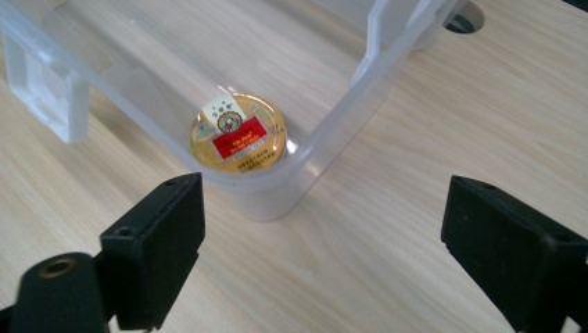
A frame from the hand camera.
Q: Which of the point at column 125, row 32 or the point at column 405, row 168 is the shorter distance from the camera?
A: The point at column 405, row 168.
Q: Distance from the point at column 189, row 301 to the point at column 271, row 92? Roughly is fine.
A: Around 17 cm.
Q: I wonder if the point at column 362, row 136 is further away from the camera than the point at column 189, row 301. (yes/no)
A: Yes.
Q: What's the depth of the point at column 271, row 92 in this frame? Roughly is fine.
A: Around 26 cm.
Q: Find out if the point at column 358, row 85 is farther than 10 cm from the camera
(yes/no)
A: Yes.
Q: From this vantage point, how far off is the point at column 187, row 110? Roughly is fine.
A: Around 25 cm.
